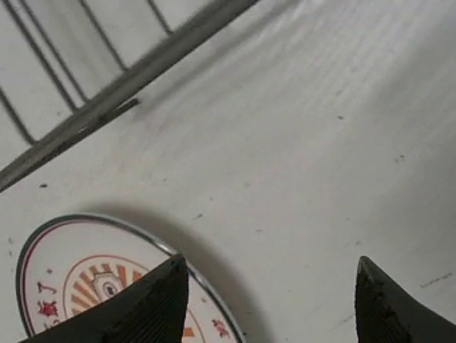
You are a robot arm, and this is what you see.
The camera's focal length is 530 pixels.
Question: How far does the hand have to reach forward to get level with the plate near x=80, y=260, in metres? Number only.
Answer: 0.097

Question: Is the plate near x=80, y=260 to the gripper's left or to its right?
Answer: left

